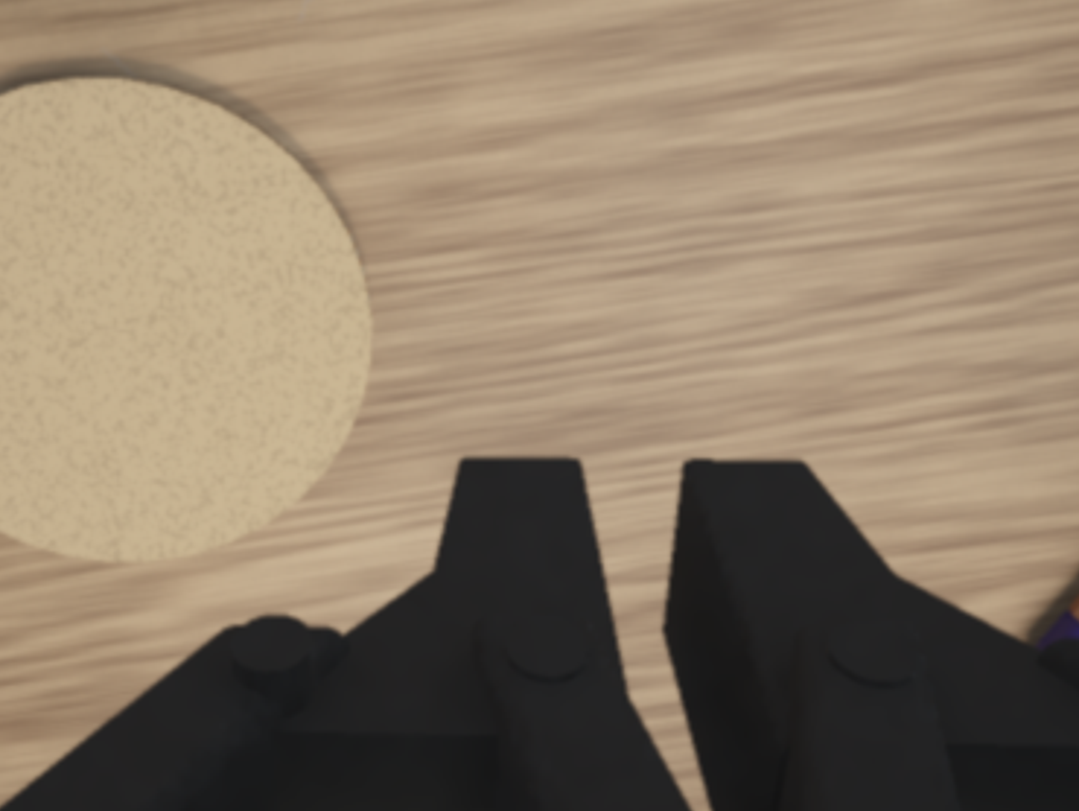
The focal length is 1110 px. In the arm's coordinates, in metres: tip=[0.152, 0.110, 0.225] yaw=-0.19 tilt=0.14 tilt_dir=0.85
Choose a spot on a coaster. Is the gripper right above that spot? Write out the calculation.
Coaster: pixel (112, 319)
Going straight down, the gripper lands at: (464, 190)
Offset right in the picture ≈ -0.066 m
Offset up in the picture ≈ -0.023 m
Picture right, in the arm's axes = (cos(yaw), sin(yaw)) = (cos(-0.19), sin(-0.19)) = (0.982, -0.189)
Picture up, in the arm's axes = (-sin(yaw), cos(yaw)) = (0.189, 0.982)
Move = offset right × picture right + offset up × picture up = -0.066 × (0.982, -0.189) + (-0.023) × (0.189, 0.982) = (-0.069, -0.010) m
Goal = tip + move = (0.152, 0.110) + (-0.069, -0.010) = (0.083, 0.100) m
Length of the move = √((-0.069)² + (-0.010)²) = 0.070 m
Lined up (within 0.02 m)? 0.070 ≥ 0.02, so no
